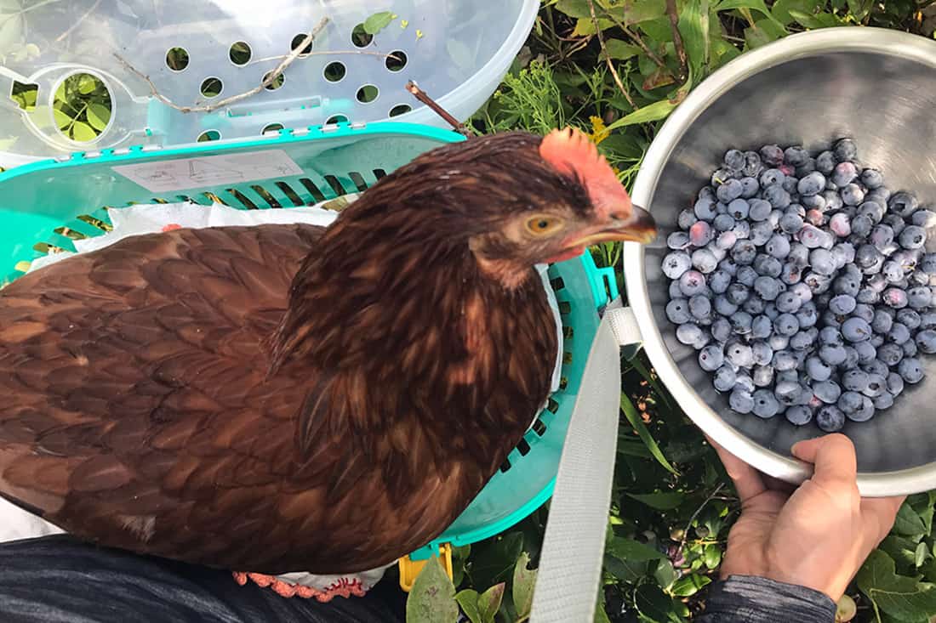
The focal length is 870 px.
<question>Find the distance between the instruction label sticker and the camera. Reply in plain English.</question>
<answer>Measured from the camera, the instruction label sticker is 505 mm away.</answer>
<question>From end to end, how long is the instruction label sticker? Reply in plain English.</question>
<answer>The true length of the instruction label sticker, not its pixel size, is 105 mm.</answer>
